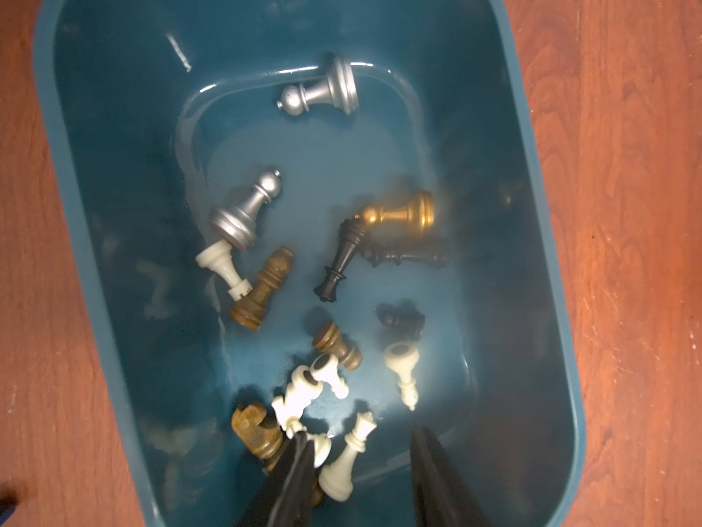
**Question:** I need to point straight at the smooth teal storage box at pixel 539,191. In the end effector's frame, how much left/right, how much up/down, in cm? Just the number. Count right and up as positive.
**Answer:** [6.9, 6.1]

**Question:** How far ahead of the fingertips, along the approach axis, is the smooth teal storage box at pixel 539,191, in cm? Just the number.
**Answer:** 5.5

